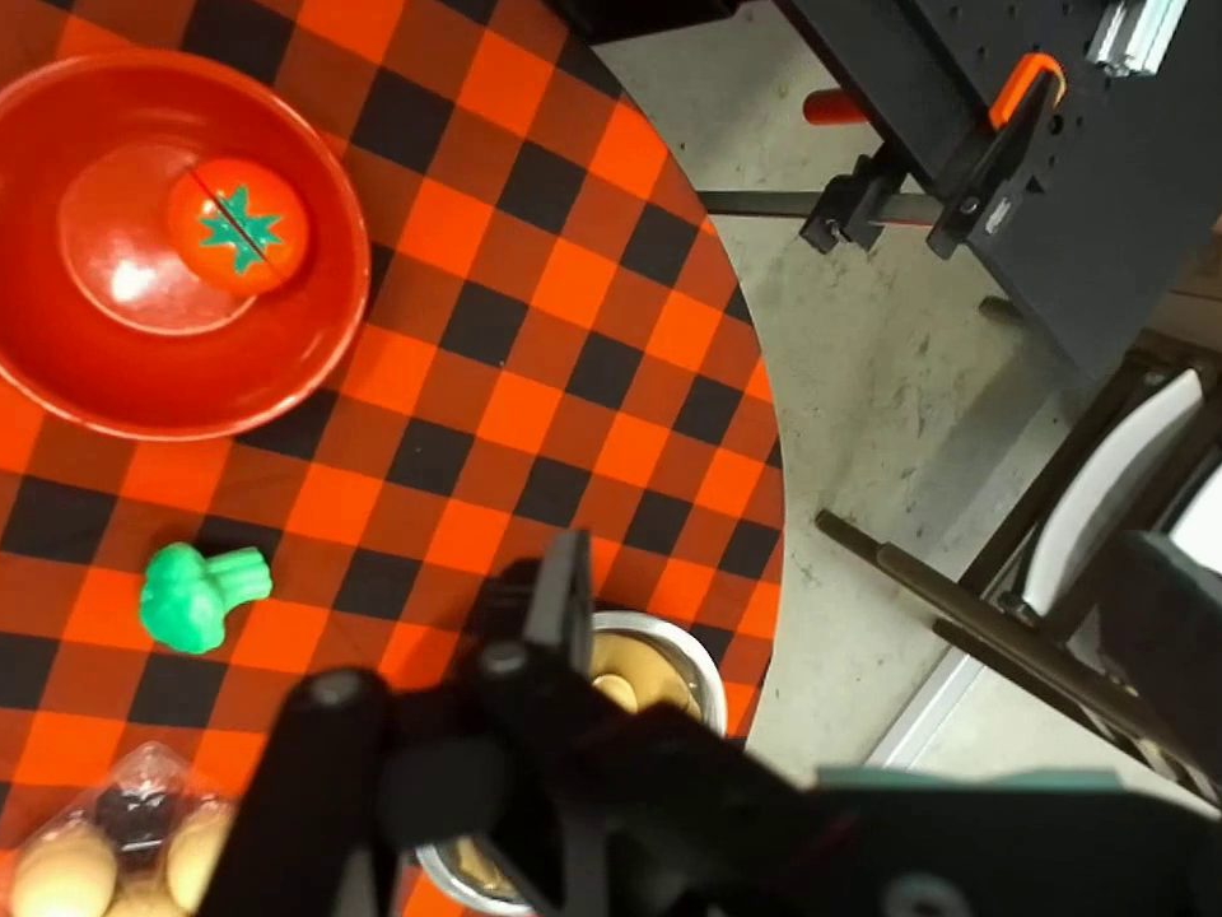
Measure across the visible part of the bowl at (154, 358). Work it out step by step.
Physical size ≈ 16.1 cm
Edges: (150, 50), (150, 438)
Size in the image = 438 − 50 = 388 px
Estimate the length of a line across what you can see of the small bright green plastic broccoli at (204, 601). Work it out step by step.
Physical size ≈ 4.5 cm
Edges: (201, 652), (208, 559)
Size in the image = √((208 − 201)² + (652 − 559)²) = 93 px
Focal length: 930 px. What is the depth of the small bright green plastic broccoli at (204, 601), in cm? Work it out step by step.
Depth = focal length × physical size / size in the image = 930 × 4.5 / 93 = 45.0 cm
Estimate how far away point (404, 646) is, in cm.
55.2
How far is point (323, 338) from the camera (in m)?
0.44
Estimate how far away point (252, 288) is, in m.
0.42
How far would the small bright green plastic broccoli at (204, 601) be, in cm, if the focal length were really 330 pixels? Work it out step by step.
Depth = focal length × physical size / size in the image = 330 × 4.5 / 93 = 16.0 cm
